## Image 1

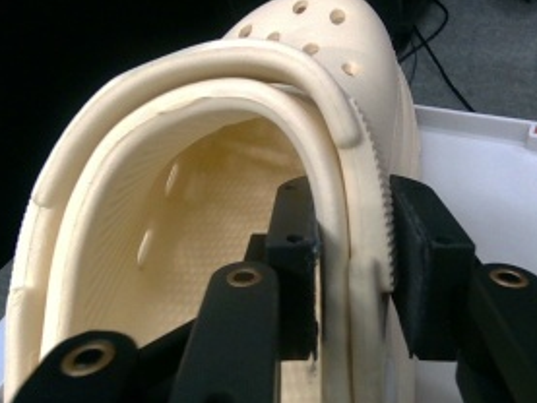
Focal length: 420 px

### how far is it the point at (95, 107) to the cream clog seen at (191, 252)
2.9 inches

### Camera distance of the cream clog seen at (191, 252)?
6.4 inches

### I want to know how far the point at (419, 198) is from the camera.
3.5 inches

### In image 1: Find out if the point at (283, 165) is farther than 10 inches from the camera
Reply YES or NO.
NO

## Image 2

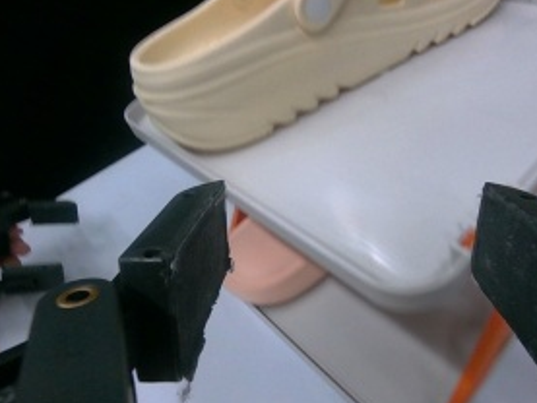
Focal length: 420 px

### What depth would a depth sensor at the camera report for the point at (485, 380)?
10.3 inches

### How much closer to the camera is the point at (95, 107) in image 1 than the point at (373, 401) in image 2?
6.7 inches

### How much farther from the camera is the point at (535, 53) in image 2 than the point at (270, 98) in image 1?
5.4 inches

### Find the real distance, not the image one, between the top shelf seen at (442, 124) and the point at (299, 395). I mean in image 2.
8.1 inches

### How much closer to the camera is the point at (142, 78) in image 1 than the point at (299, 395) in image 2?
7.6 inches

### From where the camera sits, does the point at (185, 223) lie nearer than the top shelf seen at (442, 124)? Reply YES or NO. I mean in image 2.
YES

